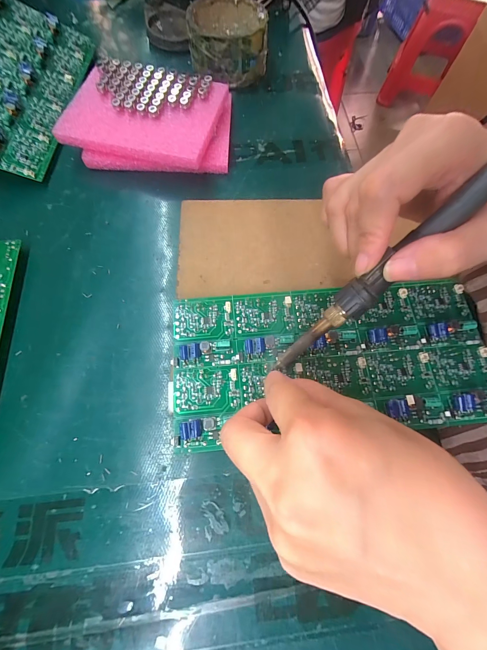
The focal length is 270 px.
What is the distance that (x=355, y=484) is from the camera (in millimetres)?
91

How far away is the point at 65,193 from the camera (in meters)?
0.256

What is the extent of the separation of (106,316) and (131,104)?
199mm

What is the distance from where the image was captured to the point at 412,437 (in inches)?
4.26

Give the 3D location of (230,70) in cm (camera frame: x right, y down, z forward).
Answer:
(-1.5, -27.8, 29.4)

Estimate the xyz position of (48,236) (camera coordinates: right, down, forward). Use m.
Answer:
(-0.175, -0.079, 0.241)

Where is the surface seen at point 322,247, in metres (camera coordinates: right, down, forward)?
(0.072, -0.070, 0.243)

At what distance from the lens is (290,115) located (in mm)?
302

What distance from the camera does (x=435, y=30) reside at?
3.647 feet

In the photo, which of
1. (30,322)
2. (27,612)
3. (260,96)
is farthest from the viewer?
(260,96)

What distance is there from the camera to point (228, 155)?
26.5cm

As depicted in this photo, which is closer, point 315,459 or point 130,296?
point 315,459

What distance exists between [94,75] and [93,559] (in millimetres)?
402

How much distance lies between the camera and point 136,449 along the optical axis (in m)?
0.184

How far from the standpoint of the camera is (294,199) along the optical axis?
260 millimetres

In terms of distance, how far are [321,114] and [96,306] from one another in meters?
0.315

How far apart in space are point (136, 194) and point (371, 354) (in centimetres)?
25.1

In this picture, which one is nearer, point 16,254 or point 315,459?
point 315,459

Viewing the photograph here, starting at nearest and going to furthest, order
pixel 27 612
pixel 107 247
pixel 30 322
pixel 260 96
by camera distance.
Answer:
pixel 27 612, pixel 30 322, pixel 107 247, pixel 260 96

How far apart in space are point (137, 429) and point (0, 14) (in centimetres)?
43.9

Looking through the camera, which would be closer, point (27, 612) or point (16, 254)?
point (27, 612)

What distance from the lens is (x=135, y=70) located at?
26.0 cm

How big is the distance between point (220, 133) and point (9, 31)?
24.1 cm
